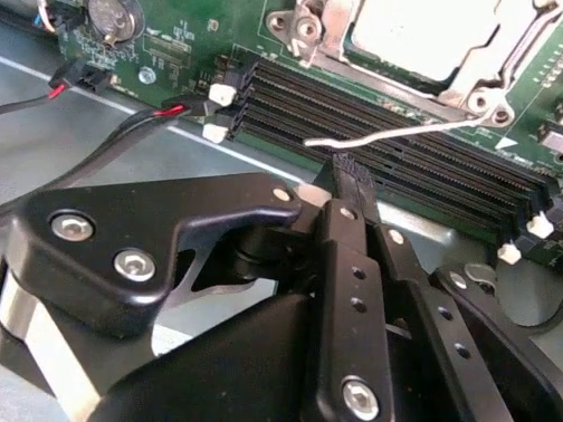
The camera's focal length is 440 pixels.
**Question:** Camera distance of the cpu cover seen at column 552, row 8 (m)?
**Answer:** Its depth is about 0.135 m.

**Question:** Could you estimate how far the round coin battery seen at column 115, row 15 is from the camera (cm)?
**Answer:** About 18.2 cm.

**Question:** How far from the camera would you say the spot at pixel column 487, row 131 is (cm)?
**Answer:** Roughly 17.5 cm from the viewpoint.

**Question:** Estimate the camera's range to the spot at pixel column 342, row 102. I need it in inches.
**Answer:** 7.2 in.

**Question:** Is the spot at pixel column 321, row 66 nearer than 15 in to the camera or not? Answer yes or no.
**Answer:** yes

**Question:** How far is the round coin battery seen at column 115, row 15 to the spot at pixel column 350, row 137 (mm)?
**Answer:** I'd say 109 mm.

